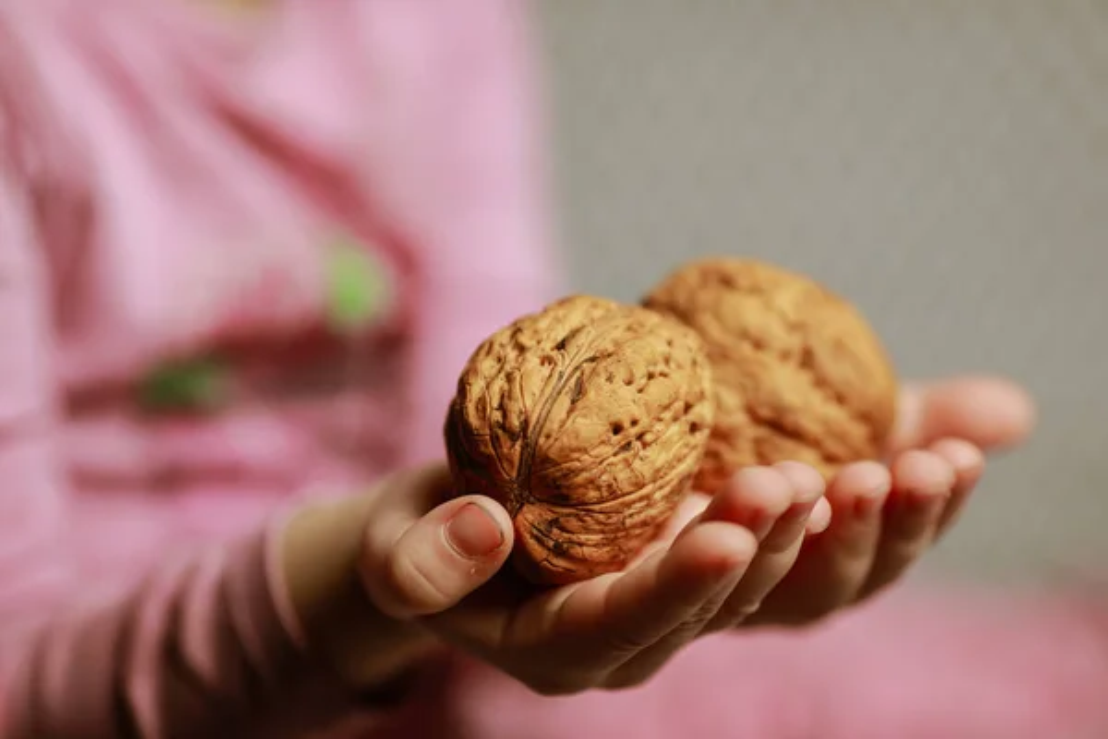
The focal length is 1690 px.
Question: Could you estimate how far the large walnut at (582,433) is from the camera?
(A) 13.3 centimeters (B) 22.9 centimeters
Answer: B

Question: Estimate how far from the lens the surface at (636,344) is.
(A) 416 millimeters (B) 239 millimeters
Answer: B

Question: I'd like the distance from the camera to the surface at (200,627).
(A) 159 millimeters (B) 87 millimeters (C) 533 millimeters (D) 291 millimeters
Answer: D

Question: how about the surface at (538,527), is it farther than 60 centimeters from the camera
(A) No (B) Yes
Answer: A

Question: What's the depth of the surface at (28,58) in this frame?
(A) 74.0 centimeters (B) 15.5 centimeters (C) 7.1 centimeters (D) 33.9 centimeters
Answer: D

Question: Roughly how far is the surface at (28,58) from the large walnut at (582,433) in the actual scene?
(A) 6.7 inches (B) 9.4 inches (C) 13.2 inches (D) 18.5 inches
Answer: A

